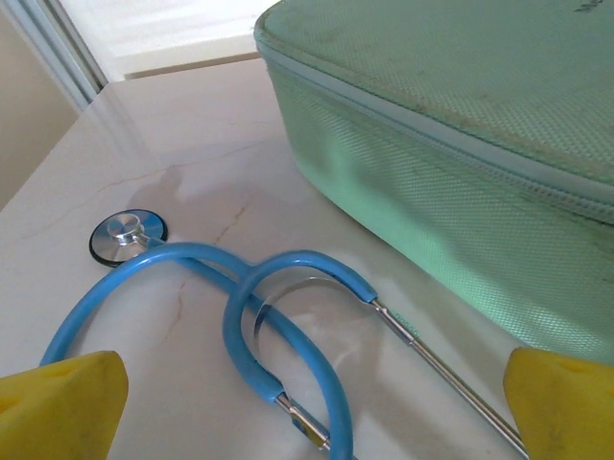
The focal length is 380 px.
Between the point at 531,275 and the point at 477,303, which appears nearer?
the point at 531,275

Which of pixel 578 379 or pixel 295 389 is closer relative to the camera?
pixel 578 379

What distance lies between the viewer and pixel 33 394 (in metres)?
0.070

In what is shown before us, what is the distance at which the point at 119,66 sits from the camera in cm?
45.3

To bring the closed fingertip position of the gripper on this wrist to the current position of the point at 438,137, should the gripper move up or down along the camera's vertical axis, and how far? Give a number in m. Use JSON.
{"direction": "up", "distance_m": 0.065}

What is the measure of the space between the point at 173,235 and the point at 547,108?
0.207 metres

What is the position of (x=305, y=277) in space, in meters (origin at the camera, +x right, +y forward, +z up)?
(-0.001, 0.193, -0.024)

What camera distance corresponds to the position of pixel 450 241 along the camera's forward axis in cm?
14.5

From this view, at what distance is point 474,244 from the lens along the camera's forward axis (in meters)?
0.135

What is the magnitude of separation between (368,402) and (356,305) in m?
0.044

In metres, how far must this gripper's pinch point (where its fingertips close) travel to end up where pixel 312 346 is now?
0.069

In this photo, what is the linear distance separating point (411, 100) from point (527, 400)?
9.4 centimetres

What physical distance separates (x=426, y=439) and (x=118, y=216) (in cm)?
21.6

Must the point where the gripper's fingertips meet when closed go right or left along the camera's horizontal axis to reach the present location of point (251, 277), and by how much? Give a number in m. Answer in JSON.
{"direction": "left", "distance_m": 0.029}

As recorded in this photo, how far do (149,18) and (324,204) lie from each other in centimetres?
33.4

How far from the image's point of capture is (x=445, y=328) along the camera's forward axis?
6.45 inches

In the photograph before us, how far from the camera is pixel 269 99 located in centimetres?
33.4

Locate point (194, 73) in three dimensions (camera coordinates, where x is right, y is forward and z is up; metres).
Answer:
(-0.122, 0.405, 0.169)

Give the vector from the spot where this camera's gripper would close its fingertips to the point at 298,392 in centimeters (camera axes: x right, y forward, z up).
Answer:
(-0.5, 6.2, -3.3)

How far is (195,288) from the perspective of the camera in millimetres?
206

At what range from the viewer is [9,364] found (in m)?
0.197

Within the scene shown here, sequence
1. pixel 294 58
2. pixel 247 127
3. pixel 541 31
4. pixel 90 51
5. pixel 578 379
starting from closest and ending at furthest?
pixel 578 379 → pixel 541 31 → pixel 294 58 → pixel 247 127 → pixel 90 51

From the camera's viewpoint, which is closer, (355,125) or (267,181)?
(355,125)

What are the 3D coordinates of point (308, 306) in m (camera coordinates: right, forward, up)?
(0.000, 0.183, -0.037)

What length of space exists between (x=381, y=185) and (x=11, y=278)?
0.245 meters

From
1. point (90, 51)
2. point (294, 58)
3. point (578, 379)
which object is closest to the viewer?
point (578, 379)

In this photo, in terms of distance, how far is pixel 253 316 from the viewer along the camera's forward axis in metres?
0.182
